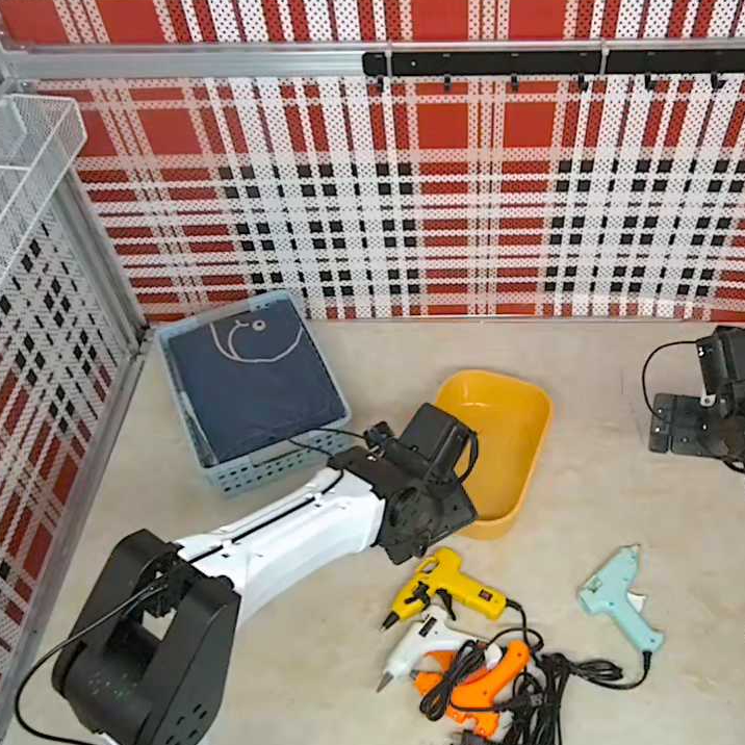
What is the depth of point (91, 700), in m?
0.477
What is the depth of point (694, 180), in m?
1.089
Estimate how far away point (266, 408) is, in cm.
105.7
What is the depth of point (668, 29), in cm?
91.4
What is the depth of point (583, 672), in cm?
86.2
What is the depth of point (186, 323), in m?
1.149
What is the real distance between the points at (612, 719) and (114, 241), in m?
0.961
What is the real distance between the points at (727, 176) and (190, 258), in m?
0.813
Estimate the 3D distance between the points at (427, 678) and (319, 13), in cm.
77.7
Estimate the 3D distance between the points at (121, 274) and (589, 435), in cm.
77.2
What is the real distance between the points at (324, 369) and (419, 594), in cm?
35.1
